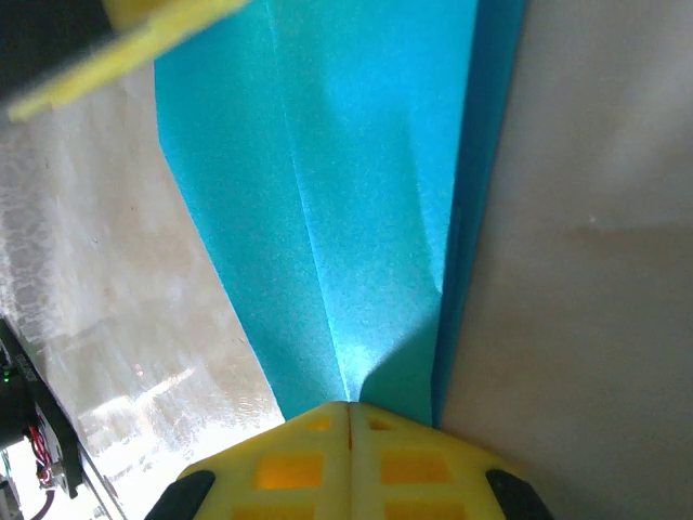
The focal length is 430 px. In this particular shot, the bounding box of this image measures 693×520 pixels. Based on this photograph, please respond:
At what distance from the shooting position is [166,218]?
0.13m

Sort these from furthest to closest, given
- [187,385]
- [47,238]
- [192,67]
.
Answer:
[47,238] > [187,385] > [192,67]

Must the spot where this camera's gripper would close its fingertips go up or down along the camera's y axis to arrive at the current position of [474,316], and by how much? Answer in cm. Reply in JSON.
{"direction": "up", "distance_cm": 2.7}

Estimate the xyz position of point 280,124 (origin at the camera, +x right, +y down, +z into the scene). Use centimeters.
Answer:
(-1.3, -2.8, 8.3)

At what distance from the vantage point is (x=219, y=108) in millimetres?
96

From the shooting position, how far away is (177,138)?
0.363 feet

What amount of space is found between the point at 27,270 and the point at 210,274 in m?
0.25

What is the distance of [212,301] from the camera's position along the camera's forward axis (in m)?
0.13

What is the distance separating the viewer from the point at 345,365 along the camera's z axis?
9.0 centimetres

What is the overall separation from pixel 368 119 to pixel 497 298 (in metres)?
0.04

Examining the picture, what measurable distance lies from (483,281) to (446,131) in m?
0.02

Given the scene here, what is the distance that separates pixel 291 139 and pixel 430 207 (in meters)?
0.03

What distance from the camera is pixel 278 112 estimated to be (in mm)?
83

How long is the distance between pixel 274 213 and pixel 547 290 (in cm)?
5.7

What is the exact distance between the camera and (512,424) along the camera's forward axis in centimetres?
6.9

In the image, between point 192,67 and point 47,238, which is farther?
point 47,238

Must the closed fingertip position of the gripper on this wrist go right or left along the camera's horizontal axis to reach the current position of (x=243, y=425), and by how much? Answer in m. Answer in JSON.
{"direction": "left", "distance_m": 0.033}

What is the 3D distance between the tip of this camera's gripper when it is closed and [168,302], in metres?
0.09

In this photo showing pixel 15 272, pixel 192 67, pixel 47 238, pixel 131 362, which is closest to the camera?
pixel 192 67

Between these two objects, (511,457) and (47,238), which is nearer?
(511,457)

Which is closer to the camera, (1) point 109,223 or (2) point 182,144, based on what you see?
(2) point 182,144

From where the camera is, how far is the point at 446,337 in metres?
0.07

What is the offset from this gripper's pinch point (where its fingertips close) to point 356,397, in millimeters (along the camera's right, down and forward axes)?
(2, -7, -3)

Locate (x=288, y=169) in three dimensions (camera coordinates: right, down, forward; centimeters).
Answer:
(-1.2, -1.9, 8.6)

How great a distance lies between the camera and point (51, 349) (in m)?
0.30

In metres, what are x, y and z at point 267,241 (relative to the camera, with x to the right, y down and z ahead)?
(-0.018, -0.005, 0.097)
